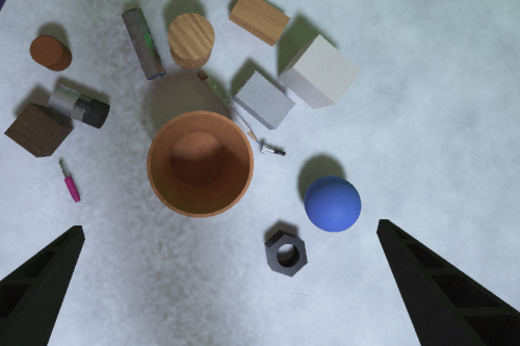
(1) What's the straight-line gap from fingertip to the cup?
Solution: 10.5 inches.
(2) Along the line the hand is pointing, how far ahead of the fingertips does the ball lie?
Solution: 7.2 inches.
(3) Say the move that gets the fingers lined up with the cylinder at (190, 41).
Solution: 1.4 inches to the left, then 0.0 inches up.
(4) Operator check: the bolt left or right of TCP?
Solution: Right.
(5) Report the point at (348, 328)'s offset above or below the gripper's aim line in the gripper's own frame.
Solution: 11.7 inches down.
(6) How far are the pincers' tips from the block at (319, 74)?
Solution: 10.0 inches.
(7) Current distance from fingertips to the battery at (79, 106)?
Solution: 10.9 inches.
(8) How far apart are the jaw tips and the pencil?
Solution: 10.7 inches.
